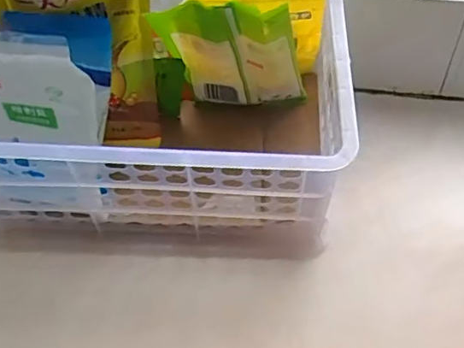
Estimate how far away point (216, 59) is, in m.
0.505
